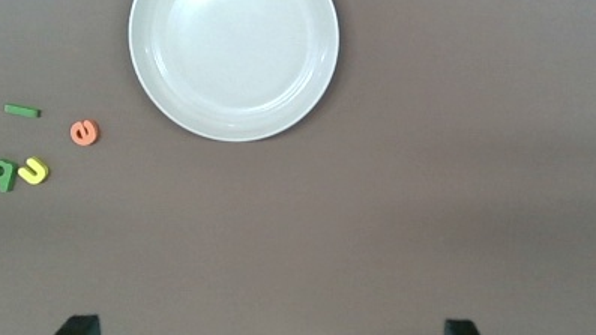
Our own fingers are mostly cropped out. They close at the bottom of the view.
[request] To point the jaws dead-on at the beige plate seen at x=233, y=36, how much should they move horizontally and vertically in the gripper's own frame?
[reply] It's 7 centimetres left and 9 centimetres up in the gripper's frame.
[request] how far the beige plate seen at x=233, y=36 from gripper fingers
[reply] Looks like 44 centimetres.
